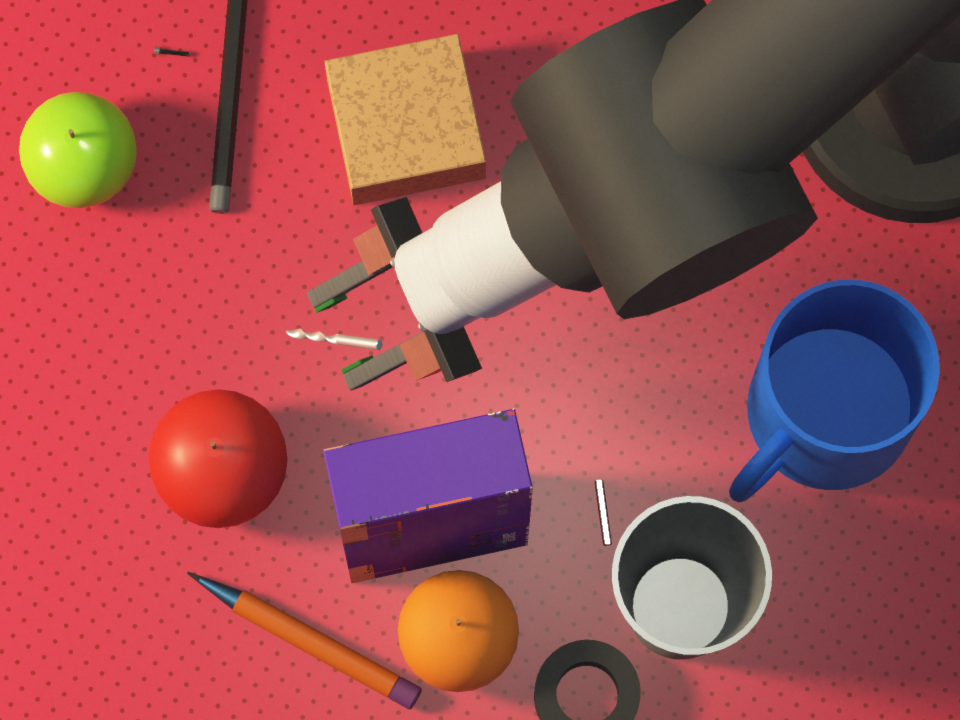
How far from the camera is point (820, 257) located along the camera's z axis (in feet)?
6.788

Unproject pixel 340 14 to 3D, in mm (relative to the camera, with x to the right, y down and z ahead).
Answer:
(-75, -185, 2095)

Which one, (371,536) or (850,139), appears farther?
(850,139)

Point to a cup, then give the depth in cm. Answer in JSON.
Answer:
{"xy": [691, 576], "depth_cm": 203.1}

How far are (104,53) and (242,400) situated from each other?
0.220 meters

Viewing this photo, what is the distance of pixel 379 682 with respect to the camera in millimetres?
2010

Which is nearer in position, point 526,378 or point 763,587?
point 763,587

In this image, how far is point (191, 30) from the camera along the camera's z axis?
2.093 m

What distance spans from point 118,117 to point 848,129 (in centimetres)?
38.1

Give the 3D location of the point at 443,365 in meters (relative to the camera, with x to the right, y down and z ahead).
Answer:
(-0.018, 0.003, 1.906)

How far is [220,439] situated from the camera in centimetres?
198.2

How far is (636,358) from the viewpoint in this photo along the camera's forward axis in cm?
205.8

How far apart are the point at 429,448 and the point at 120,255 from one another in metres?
0.280

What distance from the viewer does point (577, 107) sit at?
175.9 cm

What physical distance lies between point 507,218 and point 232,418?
0.786ft

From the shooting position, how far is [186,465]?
1982mm

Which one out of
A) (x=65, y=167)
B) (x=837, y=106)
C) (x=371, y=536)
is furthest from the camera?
(x=65, y=167)

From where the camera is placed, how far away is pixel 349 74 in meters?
2.049
